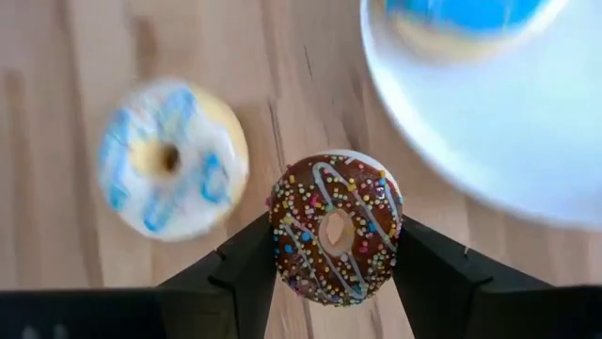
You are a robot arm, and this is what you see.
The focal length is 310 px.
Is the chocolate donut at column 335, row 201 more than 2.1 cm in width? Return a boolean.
True
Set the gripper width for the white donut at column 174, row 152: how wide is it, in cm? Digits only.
8.0
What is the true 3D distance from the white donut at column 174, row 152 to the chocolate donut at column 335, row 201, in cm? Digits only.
10.7
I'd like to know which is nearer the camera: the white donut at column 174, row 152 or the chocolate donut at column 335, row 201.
chocolate donut
